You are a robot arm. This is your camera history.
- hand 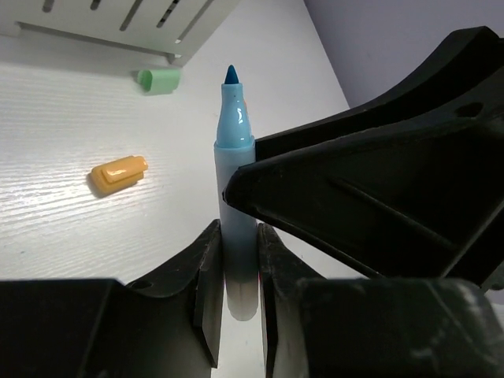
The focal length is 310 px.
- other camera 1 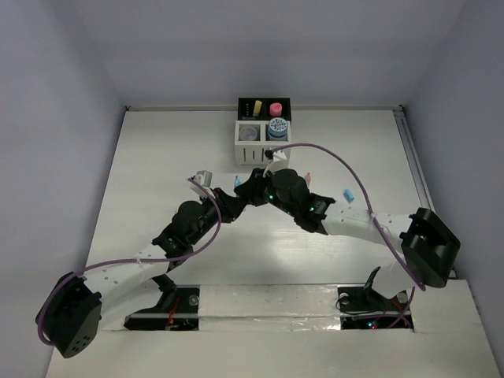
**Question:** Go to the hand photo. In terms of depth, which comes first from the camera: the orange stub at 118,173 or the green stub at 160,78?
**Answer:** The orange stub

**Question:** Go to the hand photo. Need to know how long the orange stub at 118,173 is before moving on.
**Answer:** 49 mm

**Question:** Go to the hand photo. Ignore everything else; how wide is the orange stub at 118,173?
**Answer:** 24 mm

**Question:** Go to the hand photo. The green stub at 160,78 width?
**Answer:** 27 mm

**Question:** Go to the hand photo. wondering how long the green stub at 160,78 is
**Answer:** 45 mm

